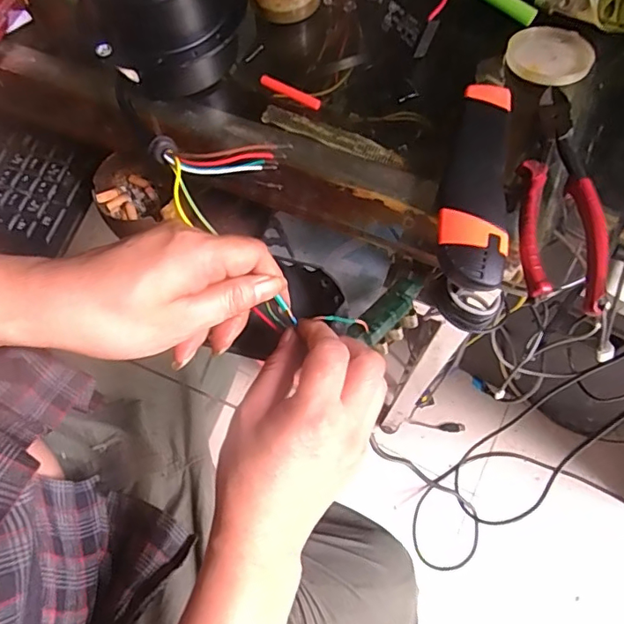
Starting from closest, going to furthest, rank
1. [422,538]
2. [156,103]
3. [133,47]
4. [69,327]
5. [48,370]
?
[69,327], [133,47], [156,103], [48,370], [422,538]

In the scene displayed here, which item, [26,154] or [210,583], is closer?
[210,583]

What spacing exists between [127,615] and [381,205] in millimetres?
360

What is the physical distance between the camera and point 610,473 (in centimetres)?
108.4

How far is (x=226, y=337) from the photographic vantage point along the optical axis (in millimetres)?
345

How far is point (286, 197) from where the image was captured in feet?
1.094

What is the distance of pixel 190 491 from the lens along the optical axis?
0.503 m

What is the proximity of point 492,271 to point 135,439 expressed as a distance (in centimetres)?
35.1

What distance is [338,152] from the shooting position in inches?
13.64

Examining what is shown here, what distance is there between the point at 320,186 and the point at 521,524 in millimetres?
979

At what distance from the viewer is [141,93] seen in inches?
14.09

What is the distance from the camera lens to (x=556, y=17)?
14.53 inches

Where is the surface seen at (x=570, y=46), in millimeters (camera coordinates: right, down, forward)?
(181, -186, 364)

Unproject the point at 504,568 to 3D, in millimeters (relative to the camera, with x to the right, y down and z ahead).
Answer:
(386, 515, 1041)

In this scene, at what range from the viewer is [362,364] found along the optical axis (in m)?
0.328

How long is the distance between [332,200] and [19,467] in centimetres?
25.1

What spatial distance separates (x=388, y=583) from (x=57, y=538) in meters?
0.289

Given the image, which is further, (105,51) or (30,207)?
(30,207)

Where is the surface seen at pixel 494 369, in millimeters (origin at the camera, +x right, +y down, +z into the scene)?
(316, 100, 897)

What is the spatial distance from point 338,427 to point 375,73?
0.338m

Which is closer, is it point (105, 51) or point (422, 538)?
point (105, 51)

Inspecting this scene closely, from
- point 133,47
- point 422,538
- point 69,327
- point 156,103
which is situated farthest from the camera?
point 422,538

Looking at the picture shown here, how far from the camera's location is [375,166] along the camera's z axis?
0.341 metres
